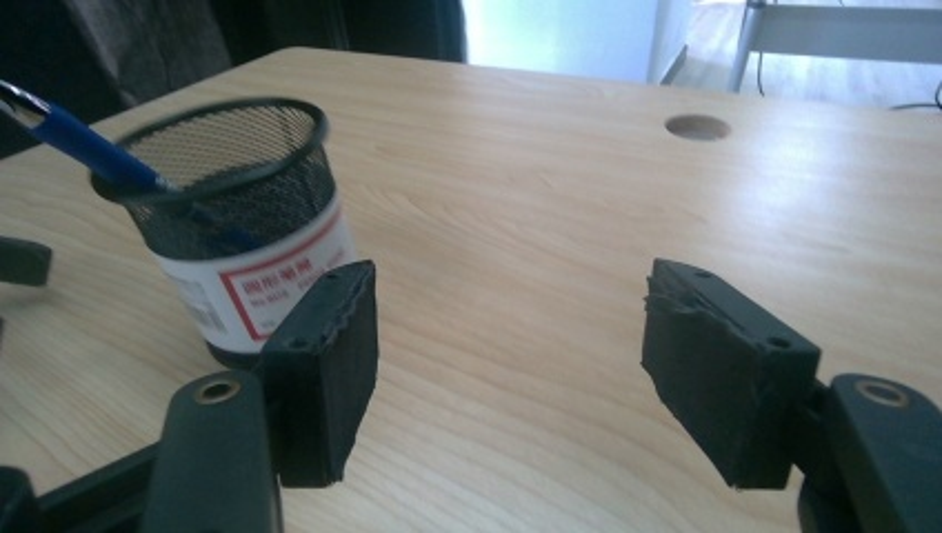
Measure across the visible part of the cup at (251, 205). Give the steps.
Actual size ~ 7.7 cm
Edge pixels: (162, 269), (326, 153)
Apparent size = sqrt((326 - 162)**2 + (269 - 153)**2) = 201 px
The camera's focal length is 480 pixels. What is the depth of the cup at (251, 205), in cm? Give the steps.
Depth = focal length * actual size / apparent size = 480 * 7.7 / 201 = 18.4 cm
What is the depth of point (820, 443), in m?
0.06
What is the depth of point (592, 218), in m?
0.30
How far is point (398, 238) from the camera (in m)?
0.30
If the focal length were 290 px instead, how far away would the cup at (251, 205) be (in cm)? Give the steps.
Depth = focal length * actual size / apparent size = 290 * 7.7 / 201 = 11.1 cm
